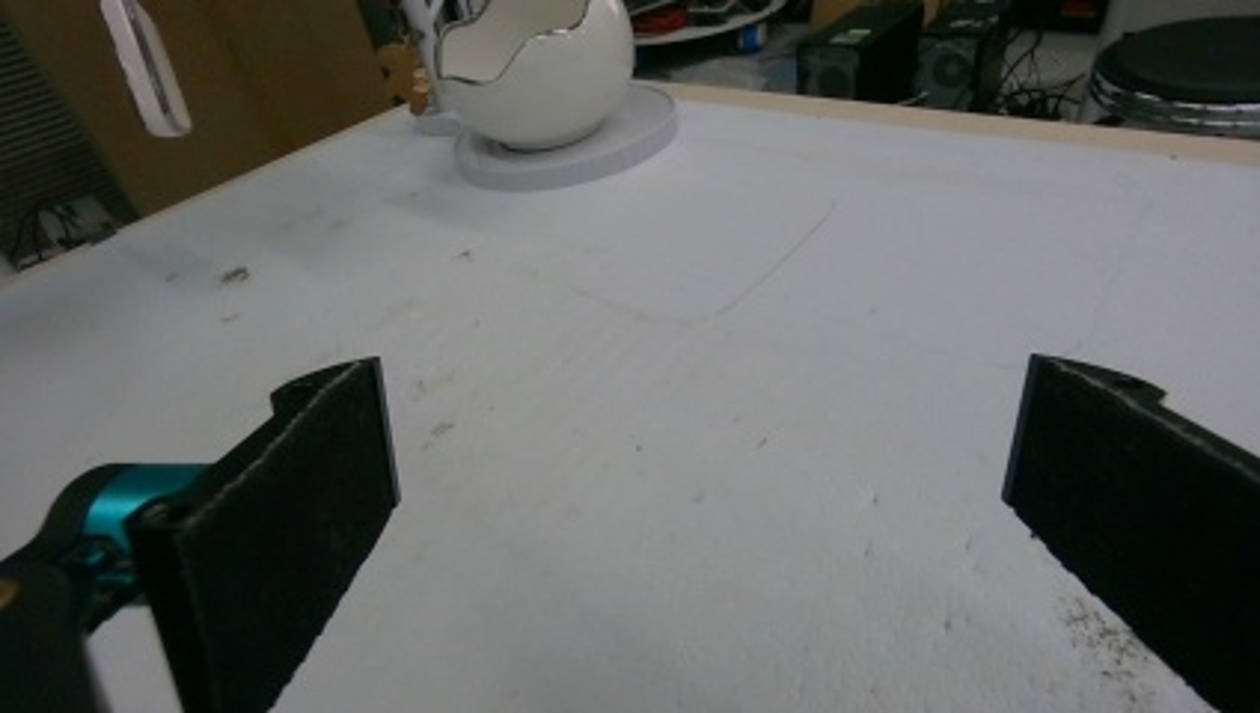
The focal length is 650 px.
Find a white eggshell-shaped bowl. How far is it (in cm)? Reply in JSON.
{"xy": [536, 63], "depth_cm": 38.3}
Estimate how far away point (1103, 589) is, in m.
0.077
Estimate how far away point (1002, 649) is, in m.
0.163
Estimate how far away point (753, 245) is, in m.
0.330
